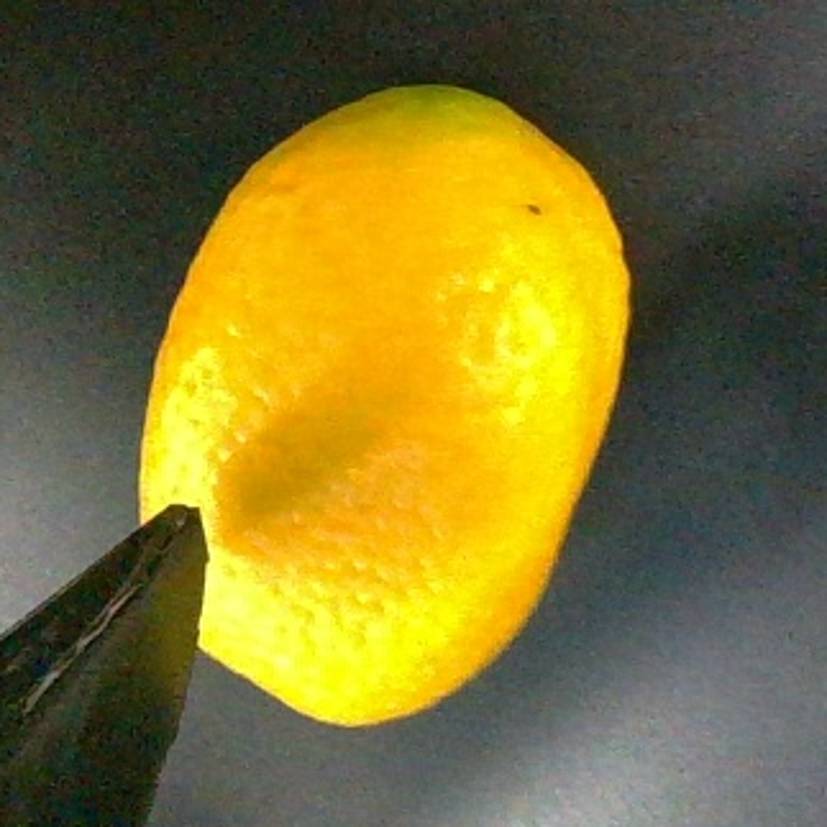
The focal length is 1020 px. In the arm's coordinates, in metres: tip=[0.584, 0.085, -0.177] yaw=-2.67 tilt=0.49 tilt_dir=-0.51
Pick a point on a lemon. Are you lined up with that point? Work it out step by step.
Lemon: pixel (390, 398)
Spot straight below the gripper: (686, 427)
Gap right in the image ≈ -0.024 m
Gap up in the image ≈ 0.012 m
Image right, in the arm's axes = (cos(yaw), sin(yaw)) = (cos(-2.67), sin(-2.67)) = (-0.891, -0.454)
Image up, in the arm's axes = (-sin(yaw), cos(yaw)) = (0.454, -0.891)
Move = gap right × image right + gap up × image up = -0.024 × (-0.891, -0.454) + 0.012 × (0.454, -0.891) = (0.027, 0.000) m
Goal = tip + move = (0.584, 0.085) + (0.027, 0.000) = (0.611, 0.085) m
Length of the move = √(0.027² + 0.000²) = 0.027 m
Lined up (within 0.02 m)? 0.027 ≥ 0.02, so no
